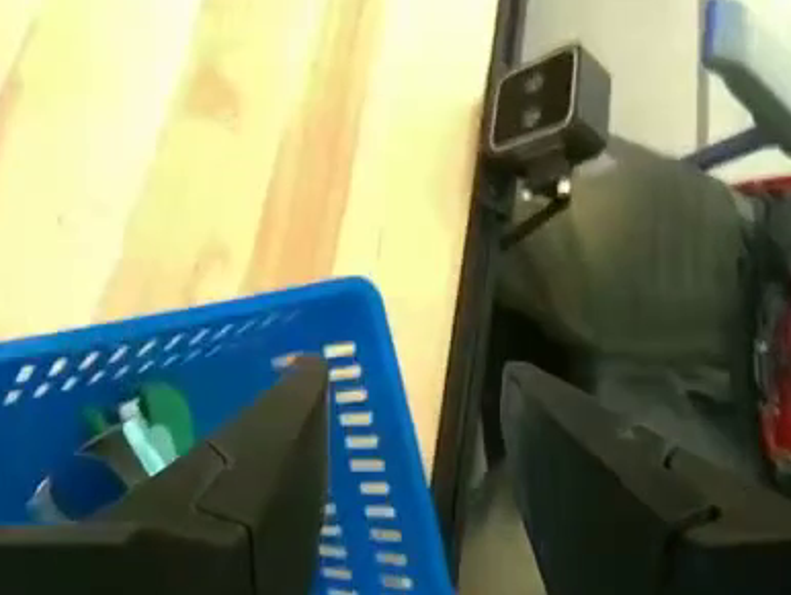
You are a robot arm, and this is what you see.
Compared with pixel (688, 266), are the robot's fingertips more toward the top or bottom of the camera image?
The robot's fingertips are closer to the bottom edge than pixel (688, 266).

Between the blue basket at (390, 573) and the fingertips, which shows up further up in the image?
The fingertips are further up in the image.

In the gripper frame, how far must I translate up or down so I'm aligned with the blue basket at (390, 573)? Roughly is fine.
You'd move 0.09 metres down.

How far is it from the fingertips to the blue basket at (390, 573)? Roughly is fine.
Estimated at 0.10 metres.

